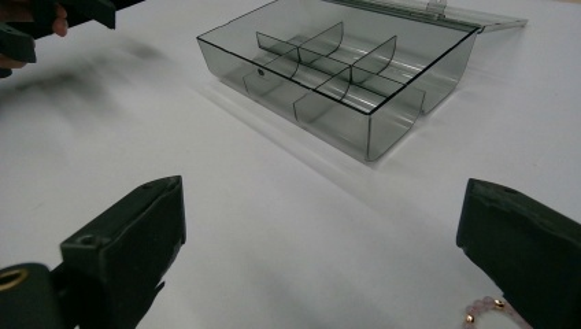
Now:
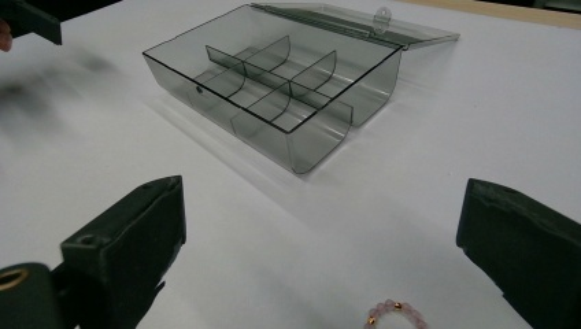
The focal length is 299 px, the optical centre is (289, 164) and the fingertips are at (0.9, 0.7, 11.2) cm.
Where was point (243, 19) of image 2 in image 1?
[292, 6]
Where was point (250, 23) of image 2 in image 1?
[299, 11]
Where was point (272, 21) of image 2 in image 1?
[322, 7]
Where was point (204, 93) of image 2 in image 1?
[265, 75]
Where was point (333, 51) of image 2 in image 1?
[394, 36]
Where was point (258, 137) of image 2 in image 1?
[320, 123]
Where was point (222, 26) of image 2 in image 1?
[273, 13]
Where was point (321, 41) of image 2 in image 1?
[376, 29]
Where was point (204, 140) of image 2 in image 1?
[259, 126]
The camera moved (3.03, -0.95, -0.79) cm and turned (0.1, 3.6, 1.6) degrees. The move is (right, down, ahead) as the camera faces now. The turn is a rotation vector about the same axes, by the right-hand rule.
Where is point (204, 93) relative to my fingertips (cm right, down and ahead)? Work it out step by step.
Same point in image 1: (265, 75)
Lens distortion: small
Corrected for the turn = (265, 75) rotated by (-0.1, -3.6, -1.6) degrees = (243, 76)
Parallax in x = 243 - 204 = 39 px
Pixels from centre = 243 - 289 = -46 px
Depth = (focal length * move right - pixels from centre * move ahead) / parallax = (299 * 3.03 - (-46) * (-0.79)) / 39 = (905.97 - 36.34) / 39 = 869.63 / 39 = 22.3 cm
Right of the camera = (x - centre x) * depth / focal length = (204 - 289) * 22.3 / 299 = -6.3 cm
Down from the camera = (y - centre y) * depth / focal length = (93 - 164) * 22.3 / 299 = -5.3 cm
From the fingertips = (right, down, depth) - fingertips = (-6.3, -5.3, 22.3) - (0.9, 0.7, 11.2) = (-7.2, -6.0, 11.1) cm
Would closing now pinch that exact spot? no
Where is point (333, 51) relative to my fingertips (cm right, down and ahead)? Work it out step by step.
Same point in image 1: (394, 36)
Lens distortion: small
Corrected for the turn = (394, 36) rotated by (-0.1, -3.6, -1.6) degrees = (370, 37)
Parallax in x = 370 - 333 = 37 px
Pixels from centre = 370 - 289 = 81 px
Depth = (focal length * move right - pixels from centre * move ahead) / parallax = (299 * 3.03 - 81 * (-0.79)) / 37 = (905.97 - (-63.99)) / 37 = 969.96 / 37 = 26.2 cm
Right of the camera = (x - centre x) * depth / focal length = (333 - 289) * 26.2 / 299 = 3.9 cm
Down from the camera = (y - centre y) * depth / focal length = (51 - 164) * 26.2 / 299 = -9.9 cm
From the fingertips = (right, down, depth) - fingertips = (3.9, -9.9, 26.2) - (0.9, 0.7, 11.2) = (3.0, -10.6, 15.0) cm
Would closing now pinch that exact spot? no
